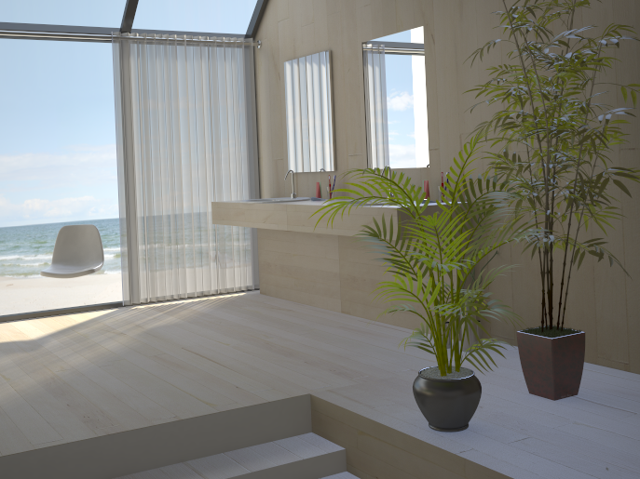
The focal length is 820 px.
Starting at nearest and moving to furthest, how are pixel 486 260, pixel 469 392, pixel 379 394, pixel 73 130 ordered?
pixel 469 392 < pixel 379 394 < pixel 486 260 < pixel 73 130

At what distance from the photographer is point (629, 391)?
143 inches

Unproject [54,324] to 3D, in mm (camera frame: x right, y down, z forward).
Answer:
(-1843, 585, 5745)

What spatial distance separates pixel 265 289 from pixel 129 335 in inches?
64.7

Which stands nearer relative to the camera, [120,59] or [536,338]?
[536,338]

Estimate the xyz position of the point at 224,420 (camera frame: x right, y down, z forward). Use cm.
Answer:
(-40, 76, 354)

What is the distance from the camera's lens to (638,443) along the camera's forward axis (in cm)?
299

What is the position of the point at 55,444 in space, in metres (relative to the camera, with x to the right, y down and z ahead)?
(-1.01, 0.77, 3.19)

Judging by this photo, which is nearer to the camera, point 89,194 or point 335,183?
point 335,183

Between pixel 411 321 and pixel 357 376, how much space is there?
113 centimetres

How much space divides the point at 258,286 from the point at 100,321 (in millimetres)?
1493

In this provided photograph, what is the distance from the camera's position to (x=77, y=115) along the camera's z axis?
624 inches

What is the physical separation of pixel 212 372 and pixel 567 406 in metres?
1.72

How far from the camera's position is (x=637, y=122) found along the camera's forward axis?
3749 millimetres

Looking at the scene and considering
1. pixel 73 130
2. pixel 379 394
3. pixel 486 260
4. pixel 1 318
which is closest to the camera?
pixel 379 394

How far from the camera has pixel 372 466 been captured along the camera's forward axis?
11.1 feet

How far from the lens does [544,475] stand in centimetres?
272

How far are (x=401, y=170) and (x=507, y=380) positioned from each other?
1.80m

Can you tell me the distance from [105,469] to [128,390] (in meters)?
0.69

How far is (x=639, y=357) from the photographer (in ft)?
12.7

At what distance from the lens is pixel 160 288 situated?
21.0ft

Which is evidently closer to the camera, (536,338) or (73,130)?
(536,338)

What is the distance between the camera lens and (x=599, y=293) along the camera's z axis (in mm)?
4035
